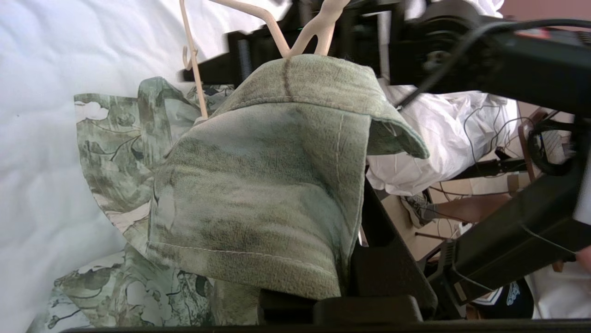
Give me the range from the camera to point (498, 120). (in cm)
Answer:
125.1
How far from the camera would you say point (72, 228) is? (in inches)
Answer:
13.8
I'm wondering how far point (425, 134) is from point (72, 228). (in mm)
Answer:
945
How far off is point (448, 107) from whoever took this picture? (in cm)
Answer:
98.7
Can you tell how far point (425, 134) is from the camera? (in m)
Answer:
0.971
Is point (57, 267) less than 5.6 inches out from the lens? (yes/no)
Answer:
no
